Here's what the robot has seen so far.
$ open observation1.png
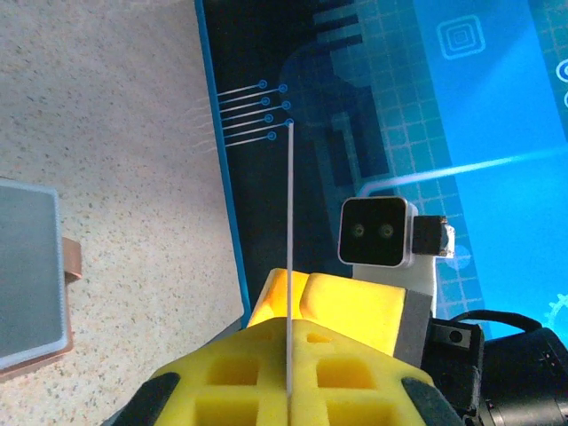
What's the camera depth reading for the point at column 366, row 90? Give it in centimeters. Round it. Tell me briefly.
Maybe 66 centimetres.
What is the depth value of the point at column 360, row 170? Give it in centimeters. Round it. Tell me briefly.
Somewhere near 65 centimetres.
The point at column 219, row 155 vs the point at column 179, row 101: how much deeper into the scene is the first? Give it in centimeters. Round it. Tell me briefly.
by 17 centimetres
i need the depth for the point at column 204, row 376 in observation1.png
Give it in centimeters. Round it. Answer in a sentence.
It's about 6 centimetres away.
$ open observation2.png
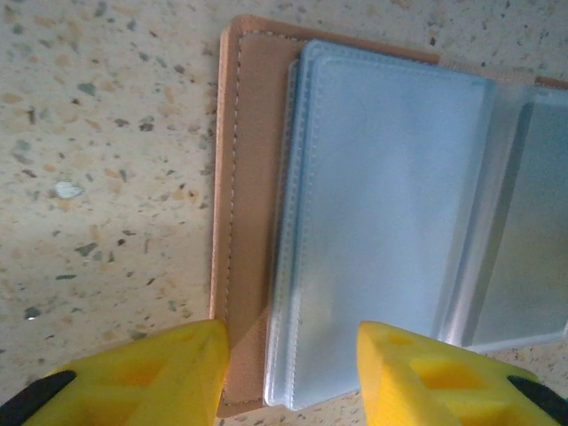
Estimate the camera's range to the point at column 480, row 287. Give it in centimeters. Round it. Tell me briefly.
Around 12 centimetres.
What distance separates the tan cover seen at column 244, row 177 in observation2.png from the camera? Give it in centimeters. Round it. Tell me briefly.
Maybe 8 centimetres.
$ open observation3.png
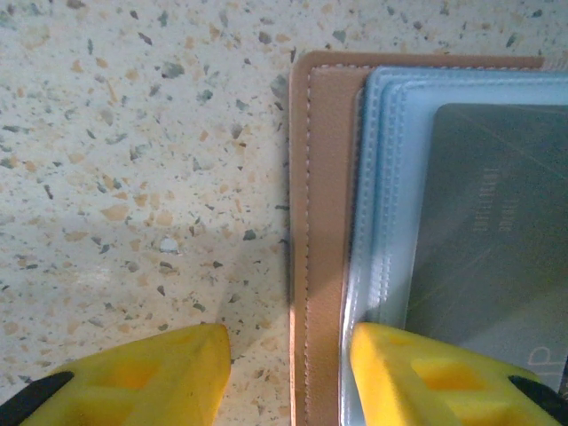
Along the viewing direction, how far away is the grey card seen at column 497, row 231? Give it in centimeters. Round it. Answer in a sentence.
It's about 8 centimetres away.
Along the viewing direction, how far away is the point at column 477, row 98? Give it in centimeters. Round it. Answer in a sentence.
I'd estimate 7 centimetres.
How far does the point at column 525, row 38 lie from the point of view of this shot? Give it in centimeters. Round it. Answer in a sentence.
The point at column 525, row 38 sits about 8 centimetres away.
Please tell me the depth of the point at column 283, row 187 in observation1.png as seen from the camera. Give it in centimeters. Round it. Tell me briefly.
About 67 centimetres.
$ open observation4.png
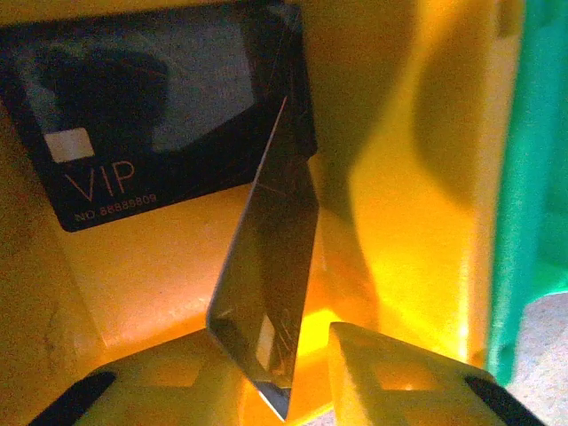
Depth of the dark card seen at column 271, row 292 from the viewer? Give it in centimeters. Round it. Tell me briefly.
Looks like 9 centimetres.
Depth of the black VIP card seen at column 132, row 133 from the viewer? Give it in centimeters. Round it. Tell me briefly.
11 centimetres.
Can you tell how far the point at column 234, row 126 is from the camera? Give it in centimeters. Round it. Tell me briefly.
About 12 centimetres from the camera.
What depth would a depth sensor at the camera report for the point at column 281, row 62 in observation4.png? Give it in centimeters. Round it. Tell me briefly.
12 centimetres from the camera.
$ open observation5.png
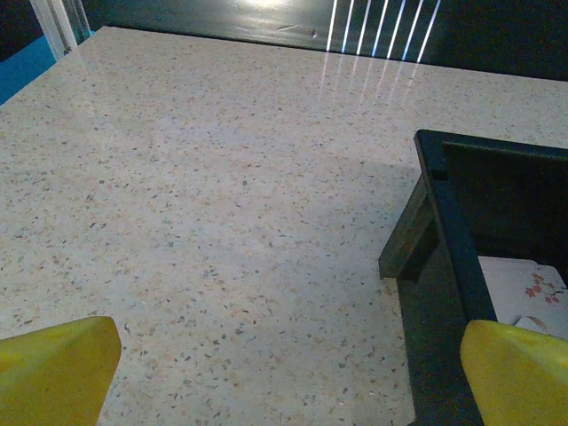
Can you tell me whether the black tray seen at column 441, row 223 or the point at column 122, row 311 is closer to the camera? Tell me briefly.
The black tray seen at column 441, row 223.
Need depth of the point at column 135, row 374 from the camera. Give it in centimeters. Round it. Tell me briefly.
Depth: 16 centimetres.
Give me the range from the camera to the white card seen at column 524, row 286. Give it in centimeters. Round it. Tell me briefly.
Somewhere near 19 centimetres.
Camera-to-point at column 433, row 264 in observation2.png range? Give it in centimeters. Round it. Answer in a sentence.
It's roughly 10 centimetres from the lens.
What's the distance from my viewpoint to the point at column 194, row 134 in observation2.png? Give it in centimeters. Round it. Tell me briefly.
Roughly 8 centimetres from the viewpoint.
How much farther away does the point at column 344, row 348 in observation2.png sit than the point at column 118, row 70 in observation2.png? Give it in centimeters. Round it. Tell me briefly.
3 centimetres.
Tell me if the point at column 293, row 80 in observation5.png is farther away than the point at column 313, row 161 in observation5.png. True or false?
True.
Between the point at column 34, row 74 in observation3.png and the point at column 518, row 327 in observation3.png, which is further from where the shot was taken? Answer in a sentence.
It would be the point at column 518, row 327 in observation3.png.
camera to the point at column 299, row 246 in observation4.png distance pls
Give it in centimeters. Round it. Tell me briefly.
Looks like 11 centimetres.
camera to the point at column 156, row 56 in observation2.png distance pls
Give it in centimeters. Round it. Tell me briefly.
Estimated at 7 centimetres.
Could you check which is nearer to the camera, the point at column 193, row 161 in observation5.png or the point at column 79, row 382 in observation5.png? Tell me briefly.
The point at column 79, row 382 in observation5.png, I think.
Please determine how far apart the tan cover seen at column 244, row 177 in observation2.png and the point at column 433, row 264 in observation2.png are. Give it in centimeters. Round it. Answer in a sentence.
I'd say 6 centimetres.
